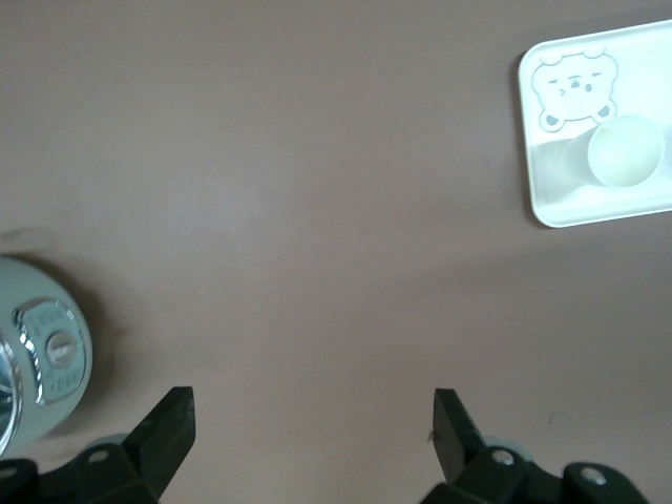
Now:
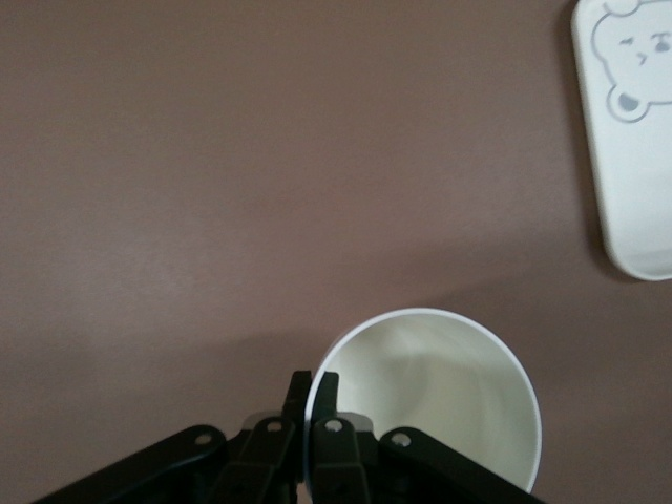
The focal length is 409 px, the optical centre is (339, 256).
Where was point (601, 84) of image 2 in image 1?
[535, 109]
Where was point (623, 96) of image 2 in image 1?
[549, 116]
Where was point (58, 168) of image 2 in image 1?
[216, 163]
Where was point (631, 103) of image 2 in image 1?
[553, 120]
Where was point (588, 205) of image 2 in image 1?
[523, 182]
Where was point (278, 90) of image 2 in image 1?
[341, 115]
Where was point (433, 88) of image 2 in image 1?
[432, 112]
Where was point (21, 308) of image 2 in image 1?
[200, 241]
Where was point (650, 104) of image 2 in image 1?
[565, 121]
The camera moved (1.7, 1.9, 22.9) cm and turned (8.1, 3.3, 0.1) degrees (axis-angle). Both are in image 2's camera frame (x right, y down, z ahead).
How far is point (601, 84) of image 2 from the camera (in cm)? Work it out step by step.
In image 1: (535, 109)
Lens distortion: small
Without the rotation = (535, 109) rotated by (-8.1, -3.3, -0.1) degrees = (500, 174)
Disparity in x = 500 − 601 = -101 px
Pixels from centre = 500 − 339 = 161 px
Depth = (focal length × move right − pixels from centre × move ahead) / disparity = (409 × 1.7 − 161 × 22.9) / (-101) = (695.3 − 3686.9) / (-101) = -2991.6 / (-101) = 29.6 cm
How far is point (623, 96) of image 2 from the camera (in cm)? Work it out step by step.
In image 1: (549, 116)
Lens distortion: small
Without the rotation = (549, 116) rotated by (-8.1, -3.3, -0.1) degrees = (513, 180)
Disparity in x = 513 − 623 = -110 px
Pixels from centre = 513 − 339 = 174 px
Depth = (focal length × move right − pixels from centre × move ahead) / disparity = (409 × 1.7 − 174 × 22.9) / (-110) = (695.3 − 3984.6) / (-110) = -3289.3 / (-110) = 29.9 cm
